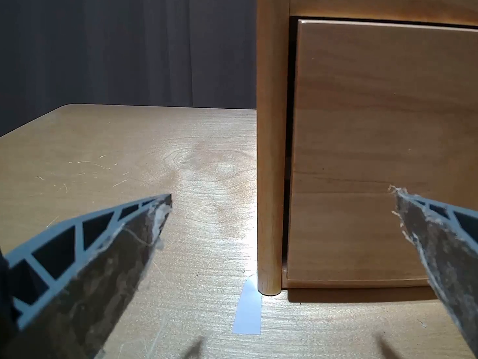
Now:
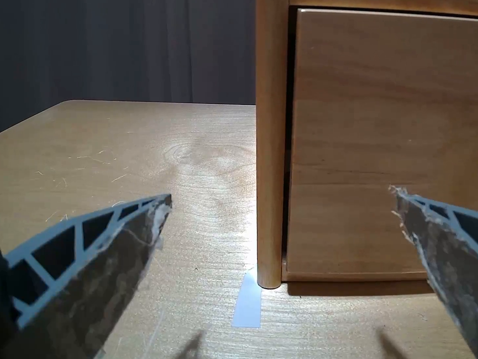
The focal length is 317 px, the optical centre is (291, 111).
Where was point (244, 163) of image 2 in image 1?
[244, 168]
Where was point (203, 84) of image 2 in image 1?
[203, 88]
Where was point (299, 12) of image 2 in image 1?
[300, 23]
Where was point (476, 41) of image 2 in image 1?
[475, 51]
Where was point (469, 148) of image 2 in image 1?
[468, 157]
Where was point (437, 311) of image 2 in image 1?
[437, 316]
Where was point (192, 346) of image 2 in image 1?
[193, 352]
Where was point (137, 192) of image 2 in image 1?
[137, 196]
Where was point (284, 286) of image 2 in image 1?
[284, 293]
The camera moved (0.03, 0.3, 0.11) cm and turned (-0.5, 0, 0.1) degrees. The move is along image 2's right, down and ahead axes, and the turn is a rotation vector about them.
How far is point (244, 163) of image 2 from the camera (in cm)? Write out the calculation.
In image 1: (244, 168)
Lens distortion: small
Without the rotation = (244, 168) rotated by (0.5, 0, -0.1) degrees = (244, 165)
Disparity in y = 165 - 163 = 2 px, too small to triangulate
Depth by eye ≈ 33.2 cm
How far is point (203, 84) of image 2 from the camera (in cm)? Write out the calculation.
In image 1: (203, 88)
Lens distortion: small
Without the rotation = (203, 88) rotated by (0.5, 0, -0.1) degrees = (203, 85)
Disparity in y = 85 - 84 = 1 px, too small to triangulate
Depth by eye ≈ 98.4 cm
